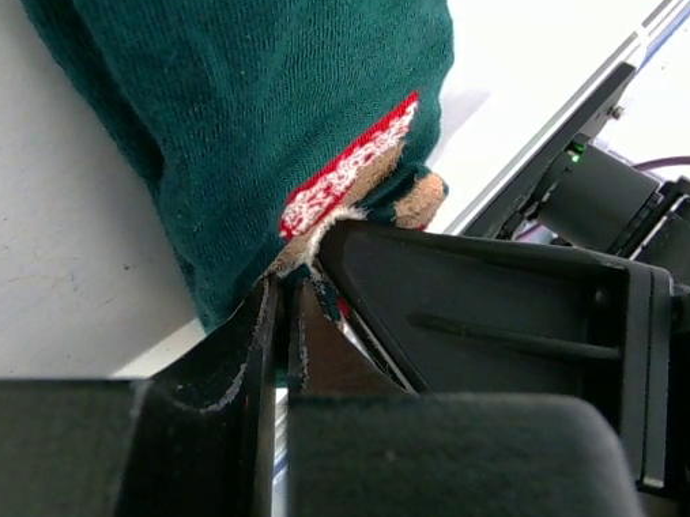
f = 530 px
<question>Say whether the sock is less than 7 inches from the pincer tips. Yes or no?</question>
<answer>Yes.</answer>
